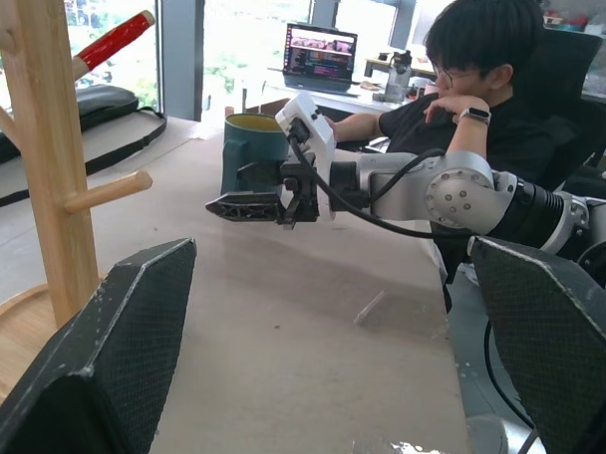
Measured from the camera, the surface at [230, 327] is 284mm away.
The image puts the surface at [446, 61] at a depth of 827mm.
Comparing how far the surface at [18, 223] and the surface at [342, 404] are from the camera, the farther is the surface at [18, 223].
